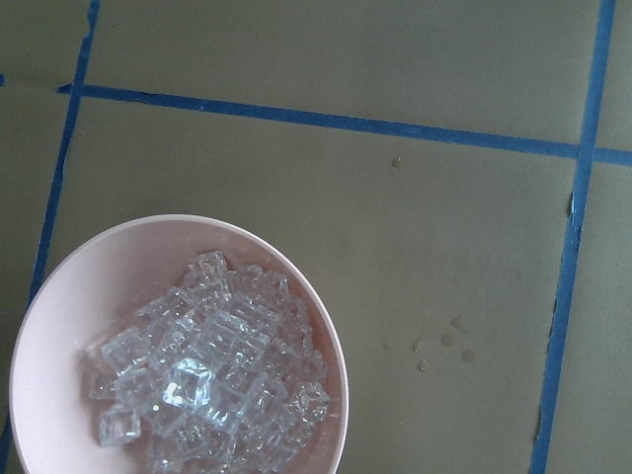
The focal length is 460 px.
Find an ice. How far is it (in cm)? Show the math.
Position in the image: (119, 424)
Edges: (99, 425), (139, 425)
Apparent size = 139 − 99 = 40 px
Actual size ≈ 2.8 cm
Distance = focal length × actual size / apparent size = 460 × 2.8 / 40 = 32.2 cm
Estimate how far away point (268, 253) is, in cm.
26.3
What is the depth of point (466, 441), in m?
0.322
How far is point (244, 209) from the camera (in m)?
0.357
